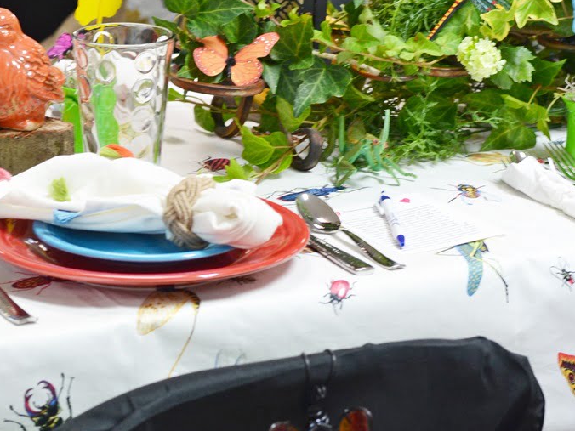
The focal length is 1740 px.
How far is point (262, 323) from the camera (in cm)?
168.6
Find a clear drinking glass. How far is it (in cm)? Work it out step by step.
Position in the image: (124, 85)
Edges: (119, 23), (135, 156)
Apparent span = √((135 − 119)² + (156 − 23)²) = 134 px
Actual span ≈ 14.4 cm
Depth = focal length × actual span / apparent span = 1740 × 14.4 / 134 = 187.0 cm
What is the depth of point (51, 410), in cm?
161.7
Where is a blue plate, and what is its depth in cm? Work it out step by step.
Position in the image: (119, 245)
Edges: (35, 235), (232, 249)
Apparent span = √((232 − 35)² + (249 − 235)²) = 197 px
Actual span ≈ 19.3 cm
Depth = focal length × actual span / apparent span = 1740 × 19.3 / 197 = 170.5 cm
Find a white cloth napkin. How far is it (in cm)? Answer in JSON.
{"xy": [560, 195], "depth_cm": 192.4}
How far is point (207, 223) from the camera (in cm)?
165.8
